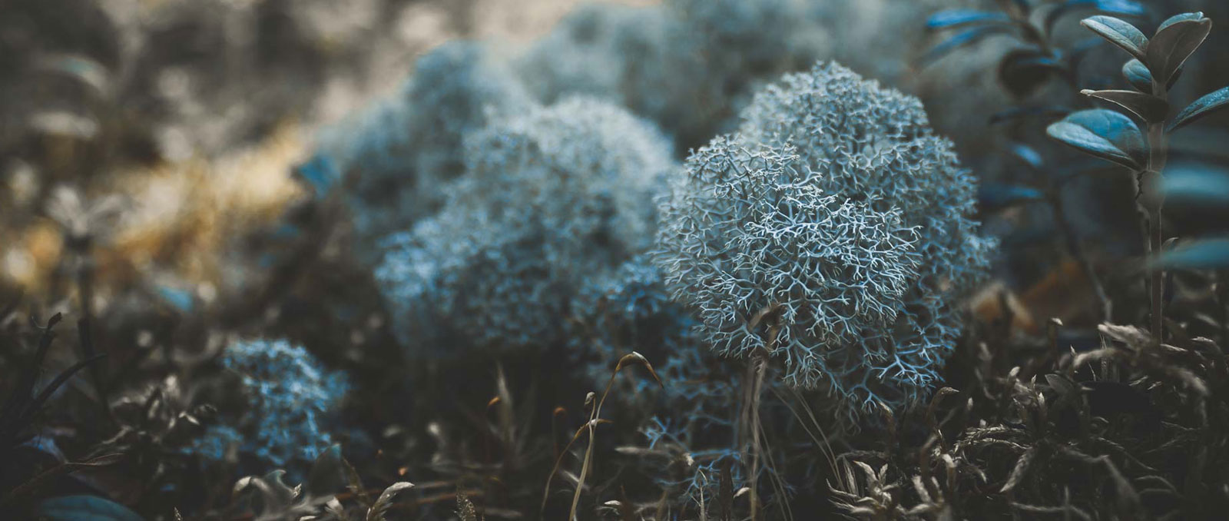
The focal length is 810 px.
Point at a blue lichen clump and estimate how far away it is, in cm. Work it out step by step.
Location: (829, 239)
Opposite edges: (747, 108), (922, 396)
Span in pixels = √((922 − 747)² + (396 − 108)²) = 337 px
Actual span ≈ 6.4 cm
Distance = focal length × actual span / span in pixels = 810 × 6.4 / 337 = 15.4 cm
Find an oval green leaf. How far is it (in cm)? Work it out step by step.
Location: (1103, 137)
Opposite edges: (1051, 124), (1147, 150)
Span in pixels = √((1147 − 1051)² + (150 − 124)²) = 99 px
Actual span ≈ 1.8 cm
Distance = focal length × actual span / span in pixels = 810 × 1.8 / 99 = 14.7 cm
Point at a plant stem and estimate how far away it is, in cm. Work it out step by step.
Location: (1154, 219)
Opposite edges: (1154, 123), (1157, 340)
Span in pixels = √((1157 − 1154)² + (340 − 123)²) = 217 px
Actual span ≈ 3.8 cm
Distance = focal length × actual span / span in pixels = 810 × 3.8 / 217 = 14.2 cm
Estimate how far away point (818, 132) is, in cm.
16.4
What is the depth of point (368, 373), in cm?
21.8
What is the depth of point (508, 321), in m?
0.190
